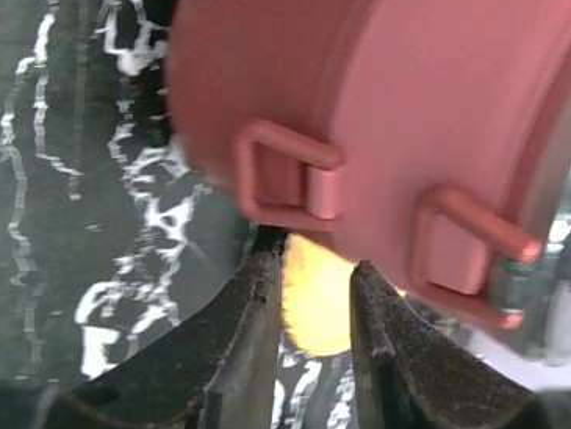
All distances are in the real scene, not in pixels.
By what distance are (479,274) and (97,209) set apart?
0.162m

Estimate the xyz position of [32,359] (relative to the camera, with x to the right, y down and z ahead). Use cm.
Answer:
(-10.5, 6.0, 28.9)

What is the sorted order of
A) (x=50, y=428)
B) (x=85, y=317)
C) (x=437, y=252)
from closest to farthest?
(x=50, y=428) → (x=437, y=252) → (x=85, y=317)

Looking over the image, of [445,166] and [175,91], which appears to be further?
[175,91]

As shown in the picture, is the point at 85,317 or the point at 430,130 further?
the point at 85,317

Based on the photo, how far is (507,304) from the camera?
0.199 m

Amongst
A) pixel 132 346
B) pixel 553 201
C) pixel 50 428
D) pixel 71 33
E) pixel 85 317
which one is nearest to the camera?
pixel 50 428

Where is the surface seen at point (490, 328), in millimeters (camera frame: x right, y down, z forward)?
(66, 36, 213)

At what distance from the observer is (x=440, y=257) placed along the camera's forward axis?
20.6cm

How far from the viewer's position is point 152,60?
28.2 cm

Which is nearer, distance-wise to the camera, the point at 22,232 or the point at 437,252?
the point at 437,252

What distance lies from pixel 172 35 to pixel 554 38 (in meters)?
0.147

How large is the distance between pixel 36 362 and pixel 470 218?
196 millimetres

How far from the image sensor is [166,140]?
30.4 centimetres

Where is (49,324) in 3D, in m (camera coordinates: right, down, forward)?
(-0.098, 0.046, 0.289)

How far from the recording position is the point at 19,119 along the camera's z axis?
0.806 feet

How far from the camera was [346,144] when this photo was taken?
21.3cm

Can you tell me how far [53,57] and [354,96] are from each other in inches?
4.46

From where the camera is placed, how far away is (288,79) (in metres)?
0.227

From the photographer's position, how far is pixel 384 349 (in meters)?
0.096

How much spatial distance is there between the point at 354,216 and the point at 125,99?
0.115m

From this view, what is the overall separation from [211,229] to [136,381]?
267 millimetres

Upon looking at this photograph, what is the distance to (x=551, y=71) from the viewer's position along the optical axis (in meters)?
0.181
